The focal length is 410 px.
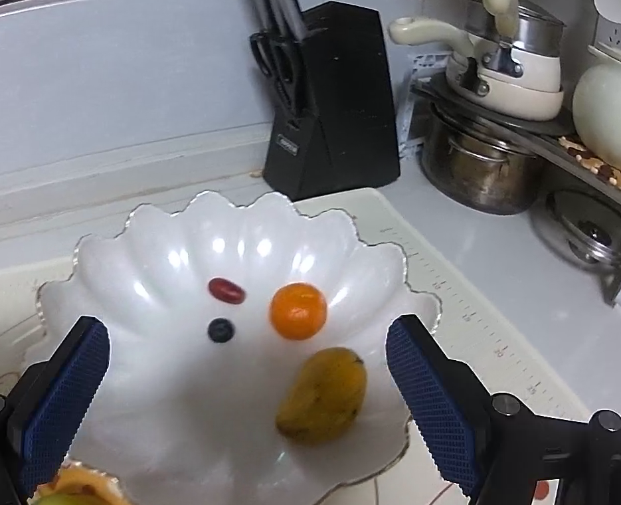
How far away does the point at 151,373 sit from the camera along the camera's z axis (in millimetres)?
285

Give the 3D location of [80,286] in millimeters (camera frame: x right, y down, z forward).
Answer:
(-176, 30, 282)

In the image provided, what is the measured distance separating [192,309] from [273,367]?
8.8cm

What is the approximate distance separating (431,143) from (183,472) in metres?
0.504

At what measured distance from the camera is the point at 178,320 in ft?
1.072

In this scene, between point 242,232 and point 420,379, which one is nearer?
point 420,379

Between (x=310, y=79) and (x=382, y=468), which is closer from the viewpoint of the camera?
(x=382, y=468)

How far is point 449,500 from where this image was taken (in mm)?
238

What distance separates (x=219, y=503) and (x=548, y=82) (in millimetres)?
543

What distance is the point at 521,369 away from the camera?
13.00 inches

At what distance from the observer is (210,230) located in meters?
0.362

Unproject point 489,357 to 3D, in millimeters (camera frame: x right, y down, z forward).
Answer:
(164, 97, 340)

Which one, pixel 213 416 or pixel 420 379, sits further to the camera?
pixel 213 416

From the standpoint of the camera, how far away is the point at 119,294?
314 mm

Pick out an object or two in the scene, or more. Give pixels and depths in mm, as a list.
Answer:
- yellow mango (321, 397): 252 mm
- knife block (331, 101): 412 mm
- red grape tomato (226, 290): 340 mm
- blueberry (221, 330): 312 mm
- white scalloped bowl (174, 254): 351 mm

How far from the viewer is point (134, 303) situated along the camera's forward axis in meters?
0.321

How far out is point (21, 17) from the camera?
28.7 centimetres

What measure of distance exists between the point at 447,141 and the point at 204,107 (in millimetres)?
319
